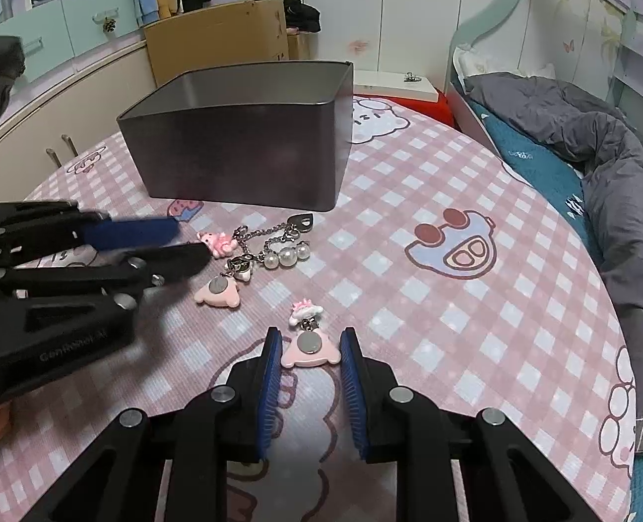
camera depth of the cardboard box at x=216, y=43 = 76.1 cm
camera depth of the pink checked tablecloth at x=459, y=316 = 13.4 cm
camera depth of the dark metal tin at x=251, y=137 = 14.9 cm
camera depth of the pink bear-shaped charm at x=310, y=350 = 12.4 cm
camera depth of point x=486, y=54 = 116.1 cm
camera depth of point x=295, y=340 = 12.7 cm
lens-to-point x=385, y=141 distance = 23.3 cm
